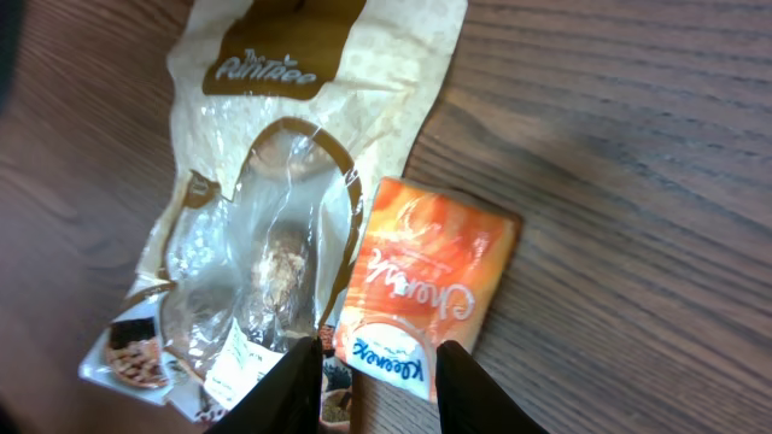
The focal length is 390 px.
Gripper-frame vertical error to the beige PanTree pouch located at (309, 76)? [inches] Up by 2.2 in.
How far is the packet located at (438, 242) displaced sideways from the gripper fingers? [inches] Right by 0.8 in.
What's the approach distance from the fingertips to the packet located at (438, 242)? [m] 0.052 m.
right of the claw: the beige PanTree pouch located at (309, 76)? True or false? False.
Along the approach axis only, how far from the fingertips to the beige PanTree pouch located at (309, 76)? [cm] 10.0 cm.
